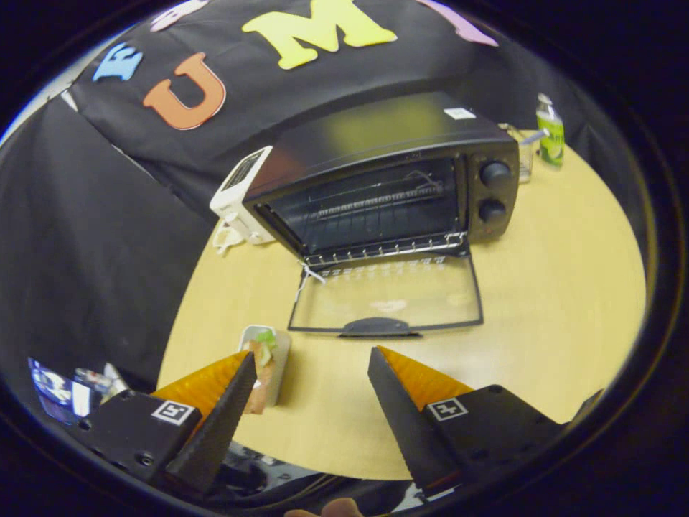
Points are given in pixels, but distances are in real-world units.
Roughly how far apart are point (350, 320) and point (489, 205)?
25.0 centimetres

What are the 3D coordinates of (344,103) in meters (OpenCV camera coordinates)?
(0.020, -0.470, 0.474)

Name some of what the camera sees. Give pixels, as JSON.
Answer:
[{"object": "green-labelled bottle", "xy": [554, 128]}, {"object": "white boxy appliance", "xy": [241, 194]}, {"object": "black metal toaster oven", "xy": [382, 191]}]

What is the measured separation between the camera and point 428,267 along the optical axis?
0.32m

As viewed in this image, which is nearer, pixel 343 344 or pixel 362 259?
pixel 343 344

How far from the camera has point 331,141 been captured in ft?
0.87

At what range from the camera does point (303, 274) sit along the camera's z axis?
0.36m

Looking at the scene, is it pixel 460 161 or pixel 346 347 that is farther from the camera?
pixel 346 347

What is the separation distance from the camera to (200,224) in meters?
0.85

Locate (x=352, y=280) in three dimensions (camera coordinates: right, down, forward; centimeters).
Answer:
(1.3, 3.8, 35.2)

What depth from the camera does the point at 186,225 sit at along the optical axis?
2.634 feet

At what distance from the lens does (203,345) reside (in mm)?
373

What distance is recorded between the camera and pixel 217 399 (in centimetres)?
7.2

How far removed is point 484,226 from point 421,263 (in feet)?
0.37

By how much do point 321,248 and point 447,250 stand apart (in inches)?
7.44

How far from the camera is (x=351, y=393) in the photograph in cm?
24.1

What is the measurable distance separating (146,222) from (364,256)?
2.814ft
